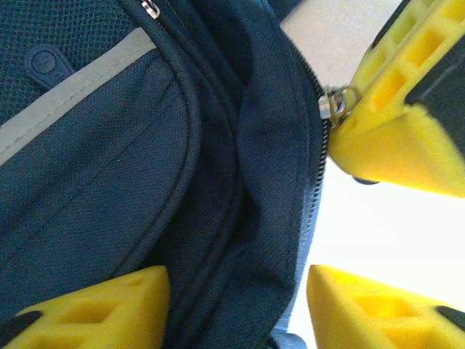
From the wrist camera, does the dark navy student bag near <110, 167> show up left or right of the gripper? left
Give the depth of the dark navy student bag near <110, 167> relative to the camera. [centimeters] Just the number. 10
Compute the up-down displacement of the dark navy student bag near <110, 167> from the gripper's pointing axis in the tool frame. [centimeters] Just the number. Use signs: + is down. -3
